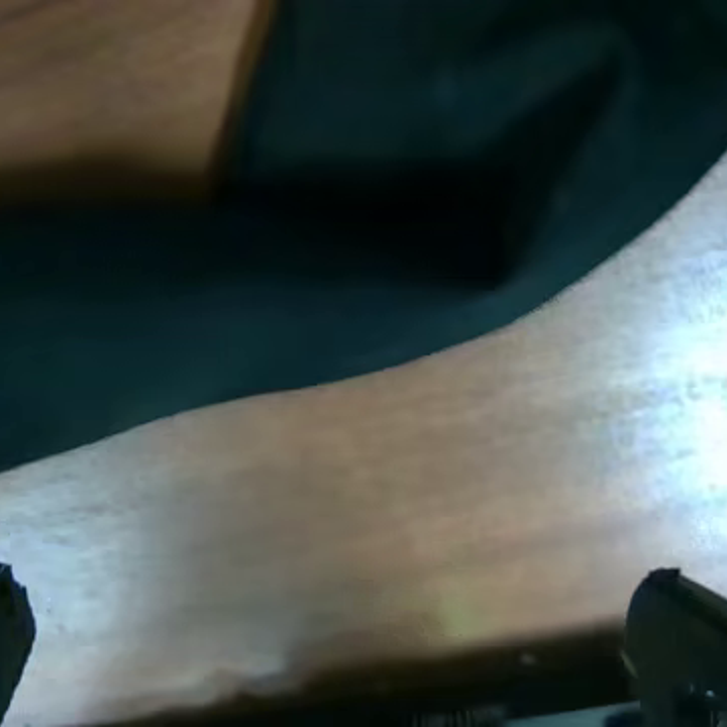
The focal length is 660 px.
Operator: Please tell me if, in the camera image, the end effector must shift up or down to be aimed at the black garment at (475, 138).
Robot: The answer is up.
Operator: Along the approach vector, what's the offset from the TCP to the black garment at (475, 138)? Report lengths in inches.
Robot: 5 inches from the fingertips.
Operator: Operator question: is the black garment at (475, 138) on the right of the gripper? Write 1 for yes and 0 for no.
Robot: 1
